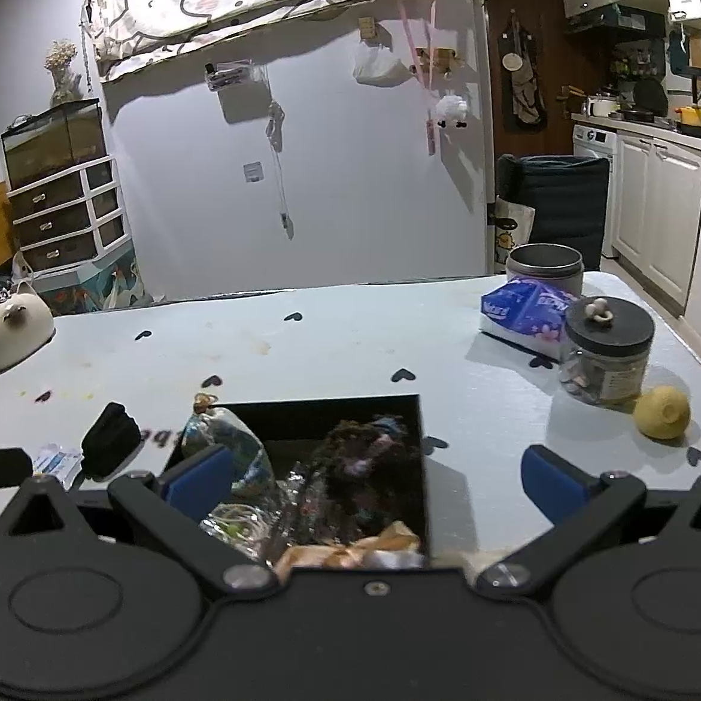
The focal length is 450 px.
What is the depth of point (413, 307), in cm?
63.9
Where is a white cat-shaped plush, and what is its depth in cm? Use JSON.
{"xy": [17, 326], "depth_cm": 60.4}
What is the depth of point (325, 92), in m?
1.08
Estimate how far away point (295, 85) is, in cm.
107.2
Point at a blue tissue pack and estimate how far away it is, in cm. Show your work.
Location: (525, 313)
Endpoints: (514, 343), (538, 280)
Apparent size = sqrt((538 - 514)^2 + (343 - 280)^2) = 67 px
Physical size ≈ 8.1 cm
Distance = focal length * physical size / apparent size = 450 * 8.1 / 67 = 54.4 cm
